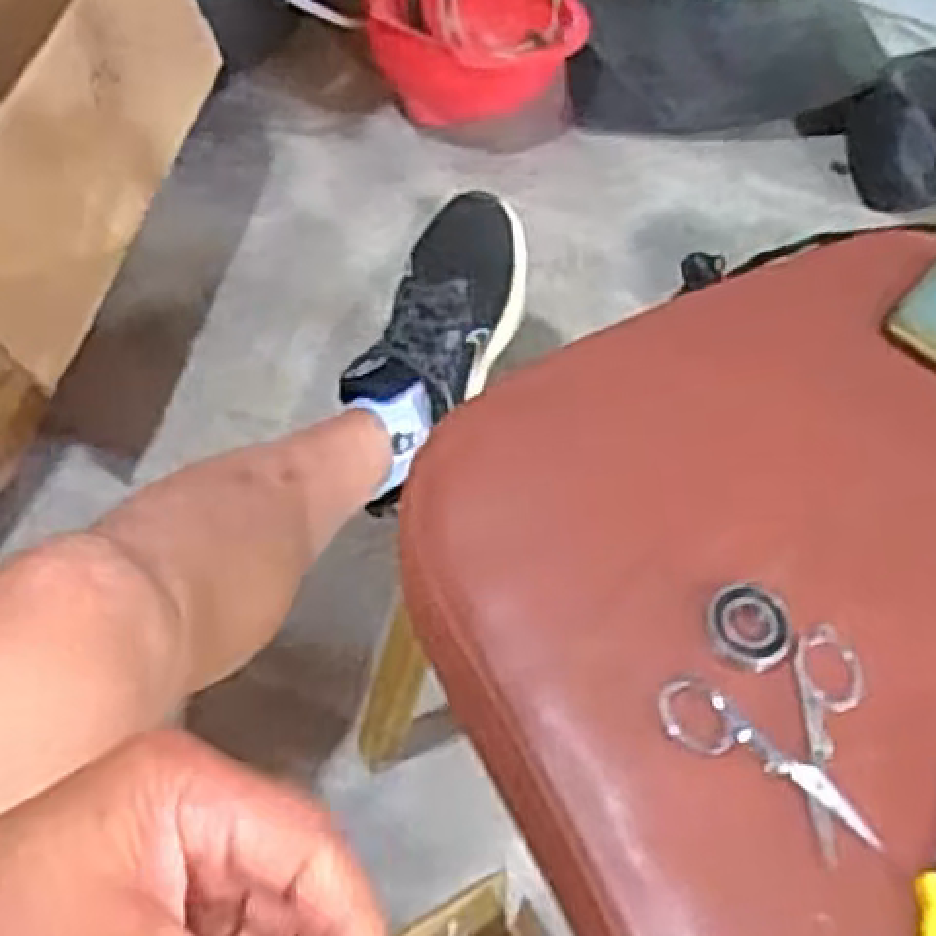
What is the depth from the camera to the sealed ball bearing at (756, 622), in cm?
51.4
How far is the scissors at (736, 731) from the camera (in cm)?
48.6
